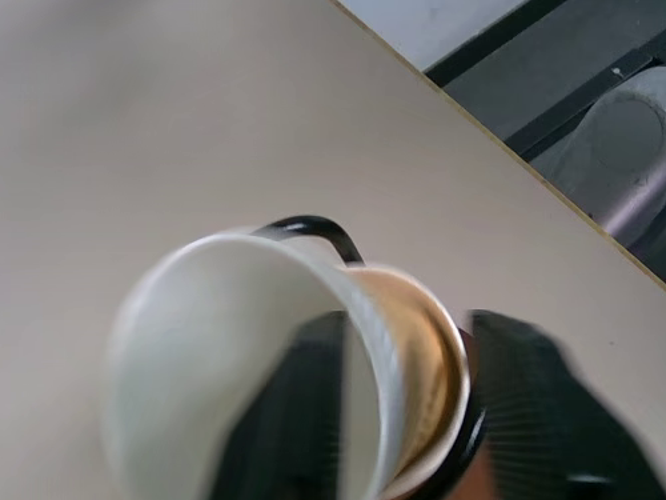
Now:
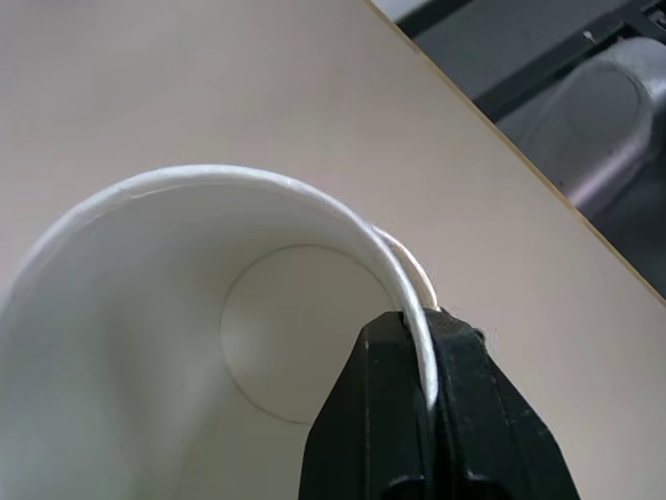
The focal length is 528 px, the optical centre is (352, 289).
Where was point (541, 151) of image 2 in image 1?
[568, 183]
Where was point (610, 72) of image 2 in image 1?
[630, 101]
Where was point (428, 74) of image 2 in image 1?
[446, 113]
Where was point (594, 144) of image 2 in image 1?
[621, 173]
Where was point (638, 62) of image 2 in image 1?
[658, 89]
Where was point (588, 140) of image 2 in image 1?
[614, 169]
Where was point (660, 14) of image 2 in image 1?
out of view
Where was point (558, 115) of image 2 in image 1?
[583, 146]
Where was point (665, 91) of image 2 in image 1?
out of view
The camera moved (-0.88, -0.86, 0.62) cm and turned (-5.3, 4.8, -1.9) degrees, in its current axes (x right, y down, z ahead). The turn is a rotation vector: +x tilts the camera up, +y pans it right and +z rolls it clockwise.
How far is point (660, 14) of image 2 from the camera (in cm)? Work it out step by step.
Match in image 1: out of view, so can't triangulate
Depth ≈ 97.9 cm
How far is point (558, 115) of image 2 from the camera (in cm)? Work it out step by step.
Match in image 1: (583, 146)
Lens distortion: small
Without the rotation = (583, 146) rotated by (5.3, -4.8, 1.9) degrees = (543, 105)
Parallax in x = 543 − 558 = -15 px
Pixels from centre = 543 − 352 = 191 px
Depth = (focal length × move right − pixels from centre × move ahead) ÷ parallax = (528 × (-0.88) − 191 × 0.62) ÷ (-15) = (-464.64 − 118.42) ÷ (-15) = -583.06 ÷ (-15) = 38.9 cm
